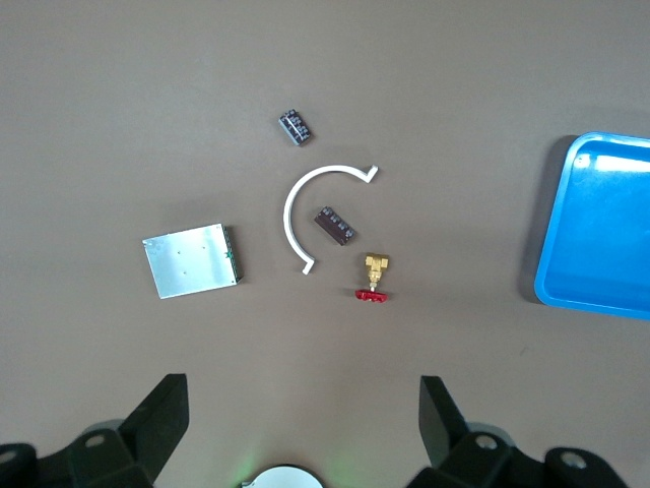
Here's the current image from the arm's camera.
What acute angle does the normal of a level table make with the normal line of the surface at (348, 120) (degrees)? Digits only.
0

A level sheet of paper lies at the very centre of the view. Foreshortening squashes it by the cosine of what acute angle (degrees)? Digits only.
11

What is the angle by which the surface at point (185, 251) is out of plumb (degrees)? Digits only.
89

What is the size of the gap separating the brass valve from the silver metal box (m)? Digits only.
0.200

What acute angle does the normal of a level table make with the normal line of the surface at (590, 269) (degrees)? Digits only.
1

